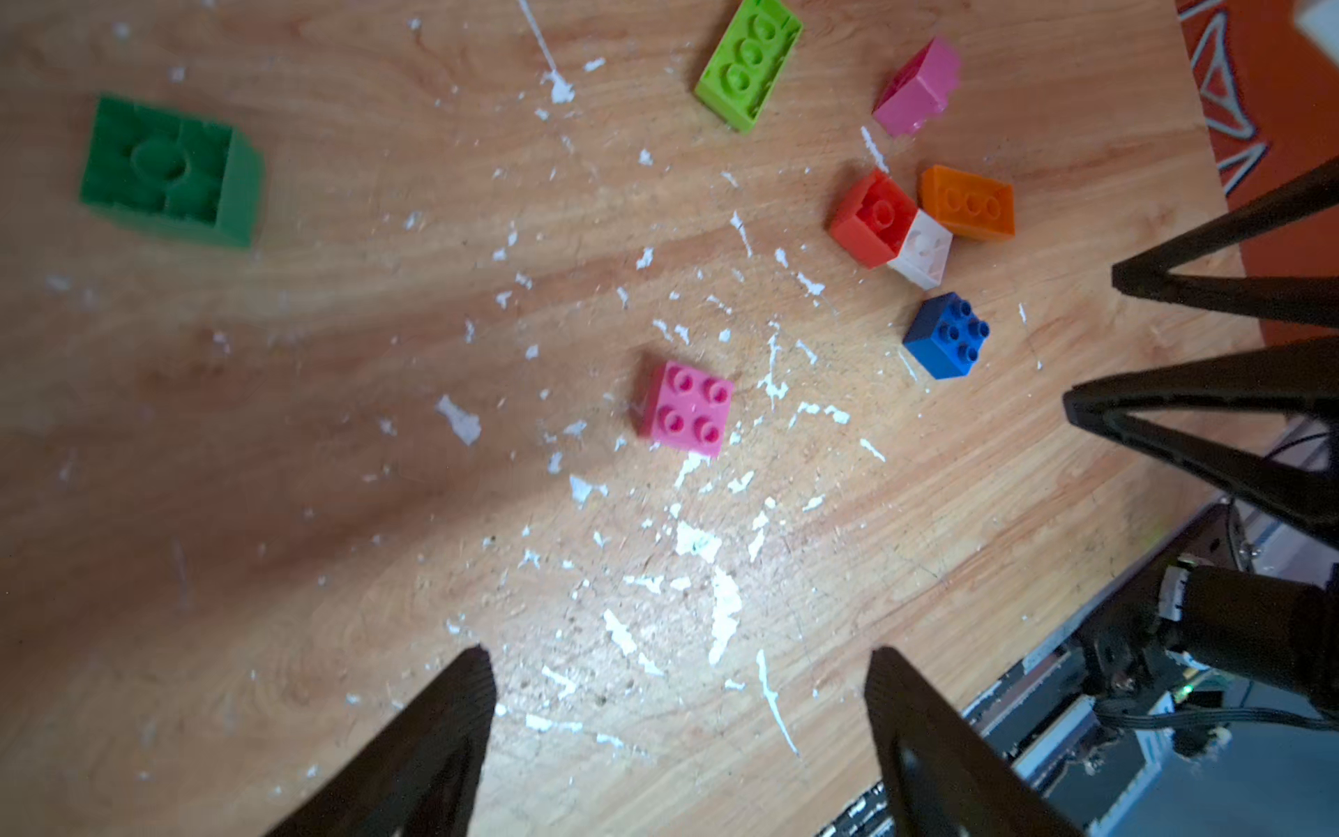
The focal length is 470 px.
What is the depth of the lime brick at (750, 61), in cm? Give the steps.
Actual size: about 3.2 cm
Opposite edges: (717, 44), (777, 75)
Size in pixels = sqrt((777 - 717)^2 + (75 - 44)^2) = 68 px
Depth = focal length * actual size / size in pixels = 470 * 3.2 / 68 = 22.1 cm
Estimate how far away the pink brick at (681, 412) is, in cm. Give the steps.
Actual size: about 3.2 cm
Opposite edges: (672, 448), (693, 367)
Size in pixels = sqrt((693 - 672)^2 + (448 - 367)^2) = 84 px
Depth = focal length * actual size / size in pixels = 470 * 3.2 / 84 = 17.9 cm
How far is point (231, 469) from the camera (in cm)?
15.7
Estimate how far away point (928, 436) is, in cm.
26.4
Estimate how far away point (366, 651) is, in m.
0.17
